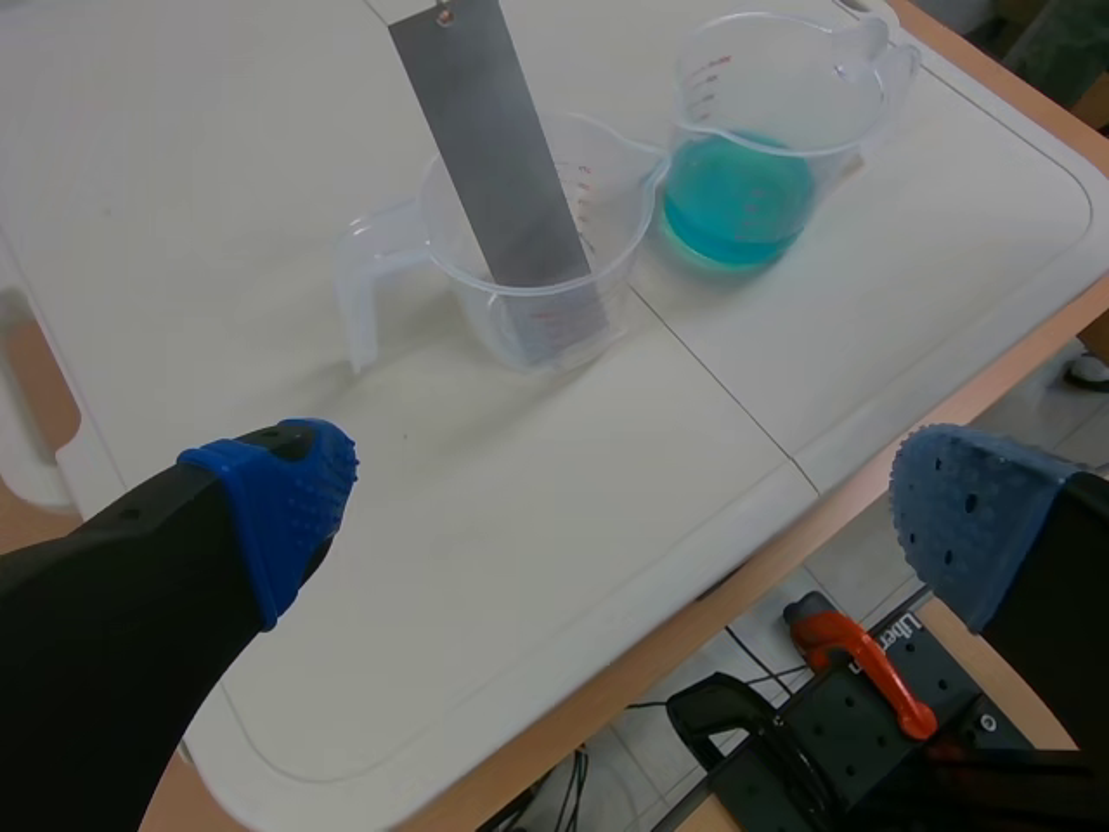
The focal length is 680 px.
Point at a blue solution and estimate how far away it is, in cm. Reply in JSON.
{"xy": [737, 203], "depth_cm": 31.3}
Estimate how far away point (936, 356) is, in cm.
33.7
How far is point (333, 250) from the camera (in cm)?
36.2
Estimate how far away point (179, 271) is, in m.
0.354
